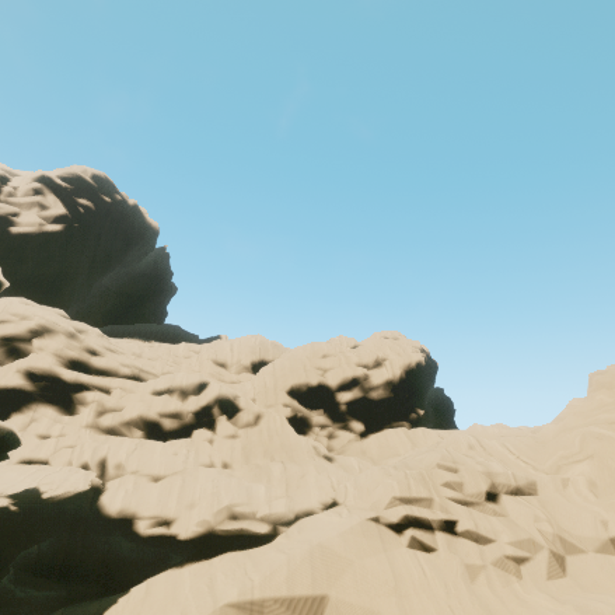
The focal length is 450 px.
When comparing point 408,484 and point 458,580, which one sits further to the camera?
point 408,484

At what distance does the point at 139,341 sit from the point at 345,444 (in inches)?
1035

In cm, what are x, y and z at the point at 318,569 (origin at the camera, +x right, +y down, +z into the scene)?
(41, 992, 1619)

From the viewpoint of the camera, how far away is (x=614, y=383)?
25373 millimetres

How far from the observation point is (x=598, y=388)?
85.5 feet

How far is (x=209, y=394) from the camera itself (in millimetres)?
30645

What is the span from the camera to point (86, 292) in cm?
5893

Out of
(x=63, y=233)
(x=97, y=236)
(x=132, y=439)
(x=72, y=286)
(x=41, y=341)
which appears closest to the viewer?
(x=132, y=439)

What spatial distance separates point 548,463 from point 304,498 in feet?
40.4

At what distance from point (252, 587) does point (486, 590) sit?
28.6ft

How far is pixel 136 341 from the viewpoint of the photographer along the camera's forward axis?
46655 millimetres

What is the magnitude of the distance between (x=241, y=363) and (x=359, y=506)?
85.7 ft

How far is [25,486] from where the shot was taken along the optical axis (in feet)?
62.4

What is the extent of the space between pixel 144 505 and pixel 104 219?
48.0 metres

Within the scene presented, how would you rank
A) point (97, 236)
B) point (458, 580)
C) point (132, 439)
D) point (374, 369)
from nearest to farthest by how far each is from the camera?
point (458, 580) → point (132, 439) → point (374, 369) → point (97, 236)

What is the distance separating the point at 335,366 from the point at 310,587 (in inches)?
857

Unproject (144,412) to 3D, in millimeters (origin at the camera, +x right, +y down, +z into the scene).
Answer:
(-10878, 7137, 29291)

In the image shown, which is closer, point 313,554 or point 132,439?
point 313,554

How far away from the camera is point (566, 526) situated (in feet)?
59.0

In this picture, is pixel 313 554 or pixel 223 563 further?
pixel 223 563

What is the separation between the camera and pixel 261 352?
46154mm

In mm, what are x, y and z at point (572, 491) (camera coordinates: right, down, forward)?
(11767, 8252, 19607)

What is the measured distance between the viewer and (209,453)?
2734cm
